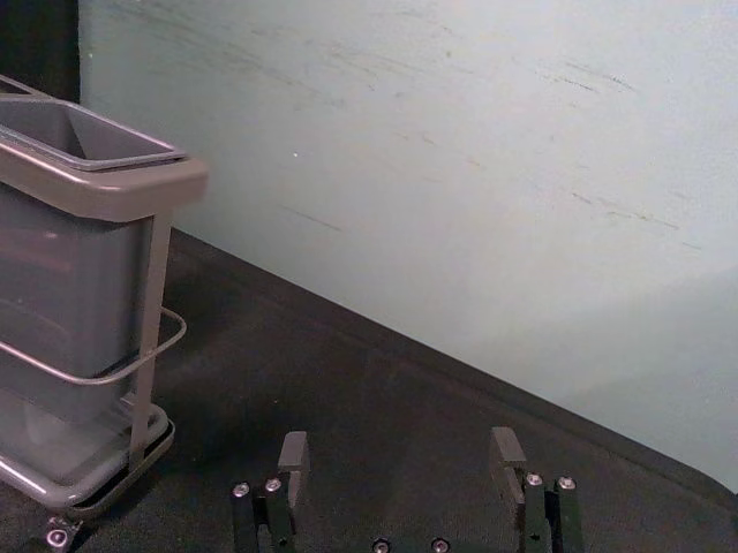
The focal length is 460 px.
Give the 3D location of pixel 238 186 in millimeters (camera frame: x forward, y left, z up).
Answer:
(779, 224, 158)

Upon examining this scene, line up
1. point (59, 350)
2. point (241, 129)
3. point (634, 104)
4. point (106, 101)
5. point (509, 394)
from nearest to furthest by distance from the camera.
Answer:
point (59, 350) → point (509, 394) → point (634, 104) → point (241, 129) → point (106, 101)

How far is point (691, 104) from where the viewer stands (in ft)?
1.784

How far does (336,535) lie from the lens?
24.2 cm

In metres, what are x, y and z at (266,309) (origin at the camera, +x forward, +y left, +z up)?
(0.397, 0.089, -0.028)

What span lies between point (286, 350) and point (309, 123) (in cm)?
45.6

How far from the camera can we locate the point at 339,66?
65.9 cm

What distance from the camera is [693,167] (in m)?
0.565

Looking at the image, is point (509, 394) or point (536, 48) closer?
point (509, 394)

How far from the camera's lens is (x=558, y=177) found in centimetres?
62.0

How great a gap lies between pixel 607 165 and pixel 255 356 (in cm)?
51.8

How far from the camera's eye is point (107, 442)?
0.721ft

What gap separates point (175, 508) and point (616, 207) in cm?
61.5

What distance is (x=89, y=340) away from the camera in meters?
0.176

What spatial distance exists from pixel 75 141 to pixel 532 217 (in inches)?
22.92

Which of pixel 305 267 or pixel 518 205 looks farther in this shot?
pixel 305 267

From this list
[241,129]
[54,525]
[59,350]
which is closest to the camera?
[59,350]

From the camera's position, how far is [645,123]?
0.566 m

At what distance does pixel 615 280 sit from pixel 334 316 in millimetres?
443

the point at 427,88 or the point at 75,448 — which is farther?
the point at 427,88

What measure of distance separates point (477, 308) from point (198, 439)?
53.4 centimetres

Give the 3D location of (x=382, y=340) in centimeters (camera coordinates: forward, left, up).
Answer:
(40.9, -1.3, -5.7)

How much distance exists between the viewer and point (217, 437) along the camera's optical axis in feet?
0.887
